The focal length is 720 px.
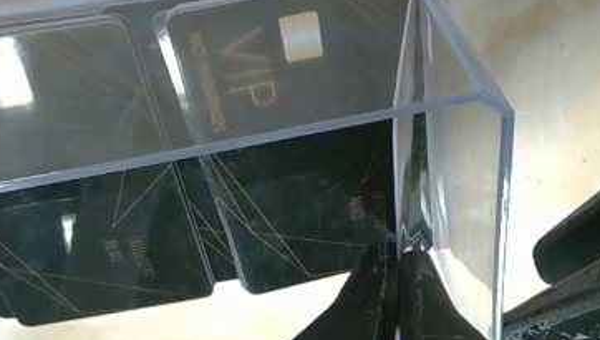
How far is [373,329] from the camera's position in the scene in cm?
9.7

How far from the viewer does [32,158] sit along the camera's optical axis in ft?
0.565

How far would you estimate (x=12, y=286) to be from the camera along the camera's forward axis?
0.669 ft

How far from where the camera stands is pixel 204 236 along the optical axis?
192mm

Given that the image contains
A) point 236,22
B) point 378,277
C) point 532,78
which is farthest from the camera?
point 532,78

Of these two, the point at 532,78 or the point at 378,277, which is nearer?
the point at 378,277

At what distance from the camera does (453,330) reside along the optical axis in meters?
0.095

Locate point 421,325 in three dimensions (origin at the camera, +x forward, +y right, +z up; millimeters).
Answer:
(97, 17, -21)

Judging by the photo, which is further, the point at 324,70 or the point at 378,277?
the point at 324,70

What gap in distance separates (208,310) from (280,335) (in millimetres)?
27

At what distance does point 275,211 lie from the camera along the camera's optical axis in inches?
7.28

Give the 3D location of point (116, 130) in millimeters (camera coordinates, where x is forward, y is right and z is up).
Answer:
(169, -41, 9)

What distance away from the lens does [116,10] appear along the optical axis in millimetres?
160

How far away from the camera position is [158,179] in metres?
0.180

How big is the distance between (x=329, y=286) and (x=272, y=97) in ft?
0.259

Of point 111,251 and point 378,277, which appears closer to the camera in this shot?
point 378,277

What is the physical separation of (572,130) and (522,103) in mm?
19

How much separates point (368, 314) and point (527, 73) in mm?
102

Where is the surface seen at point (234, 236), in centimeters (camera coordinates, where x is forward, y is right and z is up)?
(19.1, -1.6, -1.7)

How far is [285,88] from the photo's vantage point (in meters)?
0.164

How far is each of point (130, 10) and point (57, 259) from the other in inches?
2.87

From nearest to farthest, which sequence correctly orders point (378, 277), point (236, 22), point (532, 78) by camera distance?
point (378, 277)
point (236, 22)
point (532, 78)
